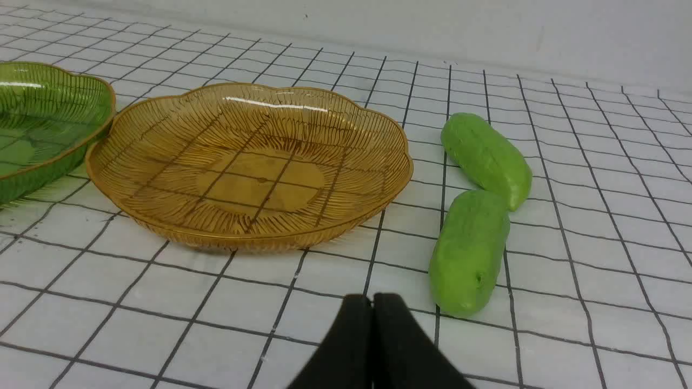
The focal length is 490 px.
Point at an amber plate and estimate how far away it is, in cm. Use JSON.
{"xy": [248, 166], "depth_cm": 43.7}
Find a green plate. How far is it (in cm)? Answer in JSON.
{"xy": [56, 103], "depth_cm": 46.9}
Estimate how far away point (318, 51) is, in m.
0.72
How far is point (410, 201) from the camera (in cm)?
41.8
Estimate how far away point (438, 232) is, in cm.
38.5
